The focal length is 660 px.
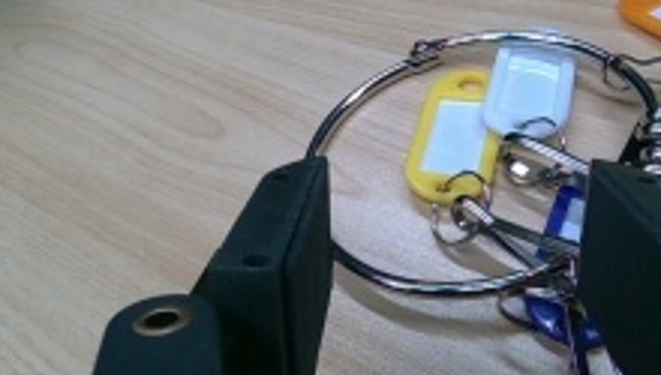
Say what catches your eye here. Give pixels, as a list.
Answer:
- key ring [371, 115]

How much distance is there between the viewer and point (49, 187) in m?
0.193

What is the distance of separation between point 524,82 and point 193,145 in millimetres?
93

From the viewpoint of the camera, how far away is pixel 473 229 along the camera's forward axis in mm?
145

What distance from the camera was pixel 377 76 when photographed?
0.187 m

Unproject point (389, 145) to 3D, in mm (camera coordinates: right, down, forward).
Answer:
(16, -11, 173)

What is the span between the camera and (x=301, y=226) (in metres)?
0.086

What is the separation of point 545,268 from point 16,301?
0.127 meters

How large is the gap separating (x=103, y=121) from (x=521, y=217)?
0.424 ft

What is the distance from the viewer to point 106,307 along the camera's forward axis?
6.35 inches

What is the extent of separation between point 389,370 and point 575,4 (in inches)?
4.97

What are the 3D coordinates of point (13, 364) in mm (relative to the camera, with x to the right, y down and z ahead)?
(-72, 41, 158)

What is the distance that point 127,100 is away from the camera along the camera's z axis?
0.690 feet

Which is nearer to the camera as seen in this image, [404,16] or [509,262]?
[509,262]

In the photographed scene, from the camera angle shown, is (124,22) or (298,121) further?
(124,22)

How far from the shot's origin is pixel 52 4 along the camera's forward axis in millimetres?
258

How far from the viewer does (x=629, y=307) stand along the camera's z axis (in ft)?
0.265

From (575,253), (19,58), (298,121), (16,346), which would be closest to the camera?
(575,253)
